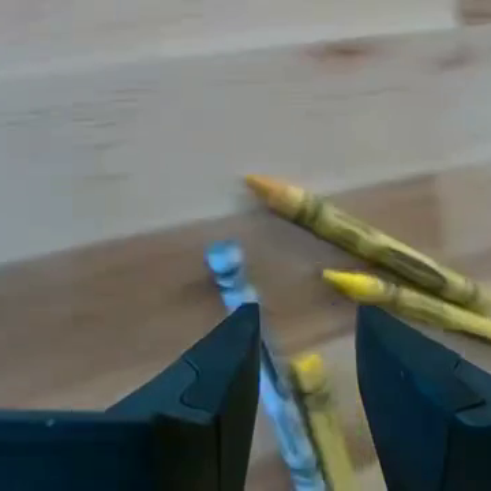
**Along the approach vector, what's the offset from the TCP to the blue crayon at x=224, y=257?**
For the fingertips to be even with the blue crayon at x=224, y=257, the arm must advance 0.6 inches.

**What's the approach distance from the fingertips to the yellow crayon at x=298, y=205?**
Projected onto the approach axis, the distance from the fingertips to the yellow crayon at x=298, y=205 comes to 0.9 inches.

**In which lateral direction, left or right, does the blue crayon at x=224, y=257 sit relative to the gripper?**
To line up with the blue crayon at x=224, y=257, the gripper must shift left.

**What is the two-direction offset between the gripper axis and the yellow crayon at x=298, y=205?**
To center the yellow crayon at x=298, y=205 on the tool axis, the gripper moves 0.1 inches left and 1.0 inches up.

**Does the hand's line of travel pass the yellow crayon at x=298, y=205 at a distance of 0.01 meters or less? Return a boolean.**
False

